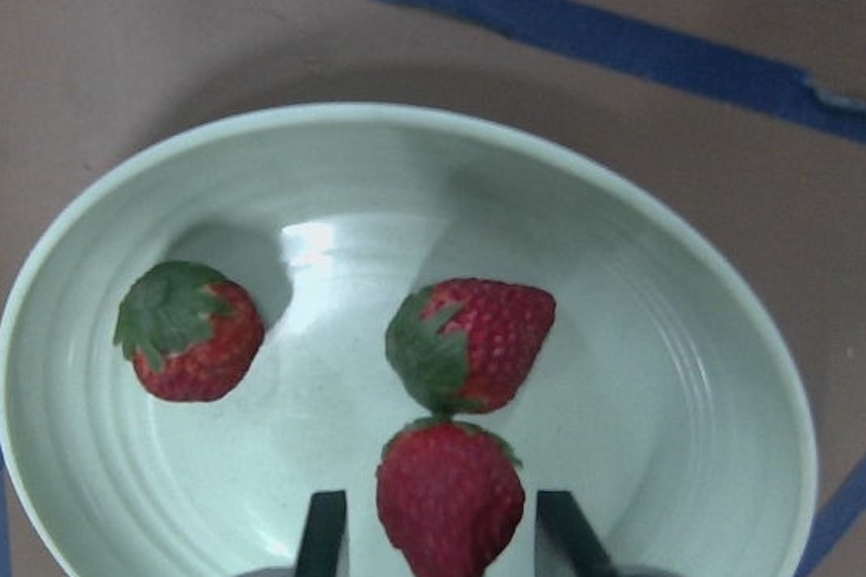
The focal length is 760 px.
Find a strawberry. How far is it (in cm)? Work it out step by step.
Pixel: (188, 330)
Edges: (126, 295), (246, 371)
Apparent size = √((246 − 126)² + (371 − 295)²) = 142 px
Actual size ≈ 3.1 cm
Depth = focal length × actual size ÷ apparent size = 760 × 3.1 ÷ 142 = 16.6 cm
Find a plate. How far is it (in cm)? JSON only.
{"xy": [661, 406], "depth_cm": 17.6}
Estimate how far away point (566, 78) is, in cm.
15.0
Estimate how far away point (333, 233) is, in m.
0.17
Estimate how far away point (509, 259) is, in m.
0.16
